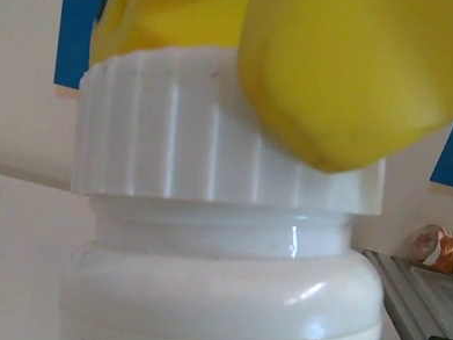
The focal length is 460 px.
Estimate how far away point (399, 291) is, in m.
0.58
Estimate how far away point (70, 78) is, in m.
0.62
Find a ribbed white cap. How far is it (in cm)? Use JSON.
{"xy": [170, 130], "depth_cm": 5.0}
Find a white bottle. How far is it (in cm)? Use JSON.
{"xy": [221, 302], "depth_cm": 4.9}
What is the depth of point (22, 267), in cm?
43.8
